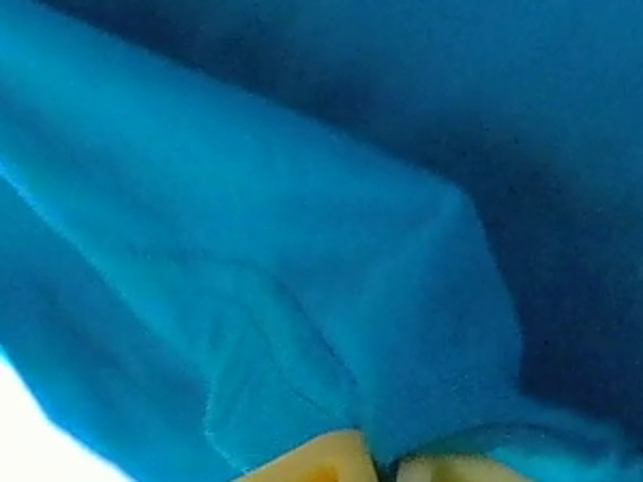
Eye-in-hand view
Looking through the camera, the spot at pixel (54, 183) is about 15.5 cm away.
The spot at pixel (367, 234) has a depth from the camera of 12.5 cm.
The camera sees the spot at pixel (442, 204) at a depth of 12.3 cm.
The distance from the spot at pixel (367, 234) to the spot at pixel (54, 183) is 6.3 cm.
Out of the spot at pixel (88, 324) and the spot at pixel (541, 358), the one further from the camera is the spot at pixel (88, 324).
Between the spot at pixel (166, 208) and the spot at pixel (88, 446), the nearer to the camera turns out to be the spot at pixel (166, 208).
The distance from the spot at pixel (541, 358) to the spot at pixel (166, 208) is 7.3 cm.
